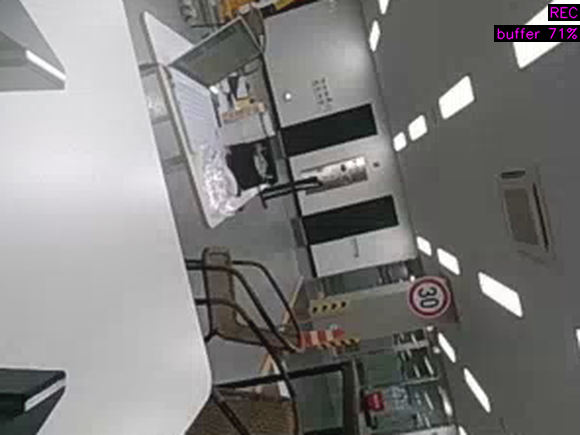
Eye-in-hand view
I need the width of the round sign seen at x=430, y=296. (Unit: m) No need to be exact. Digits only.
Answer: 0.4
